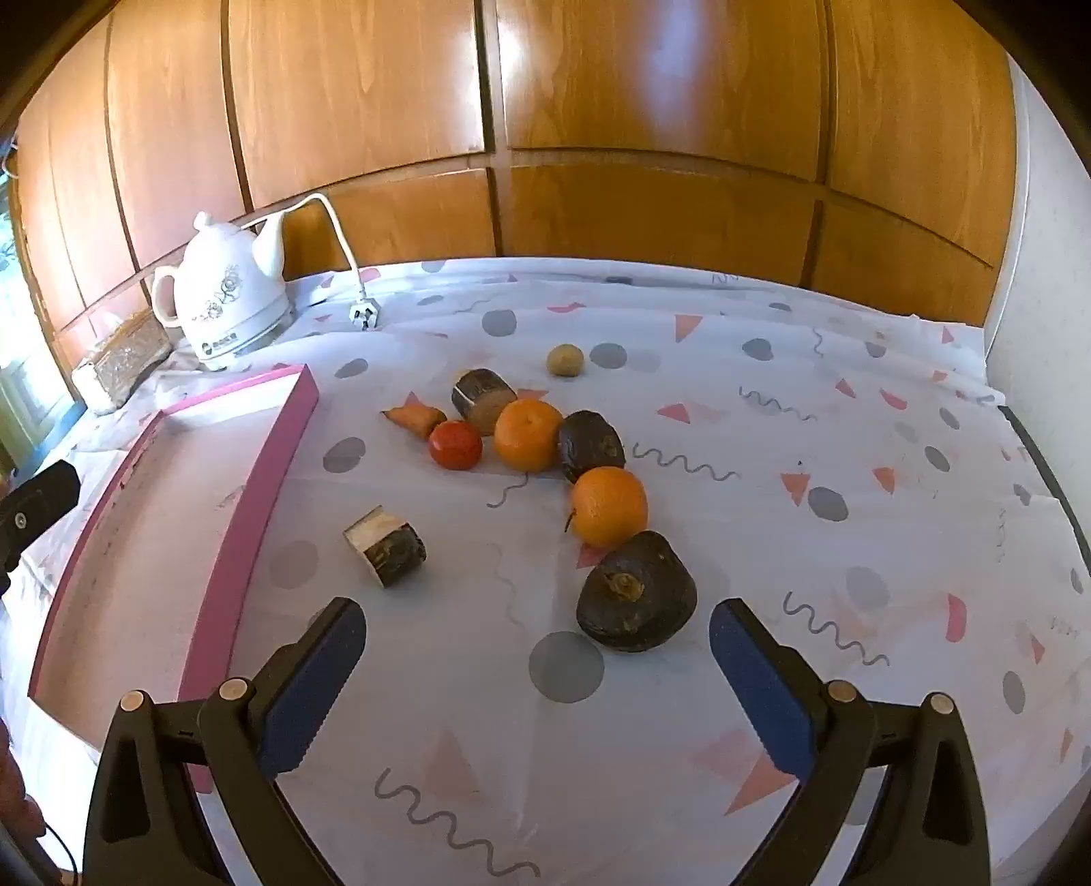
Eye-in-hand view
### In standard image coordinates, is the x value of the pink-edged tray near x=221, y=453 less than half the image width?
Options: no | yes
yes

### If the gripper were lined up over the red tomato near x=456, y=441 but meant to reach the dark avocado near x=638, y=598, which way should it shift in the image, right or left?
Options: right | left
right

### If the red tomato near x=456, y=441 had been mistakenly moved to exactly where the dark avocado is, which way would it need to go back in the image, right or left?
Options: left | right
left

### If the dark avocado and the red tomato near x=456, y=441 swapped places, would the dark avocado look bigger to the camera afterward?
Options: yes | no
no

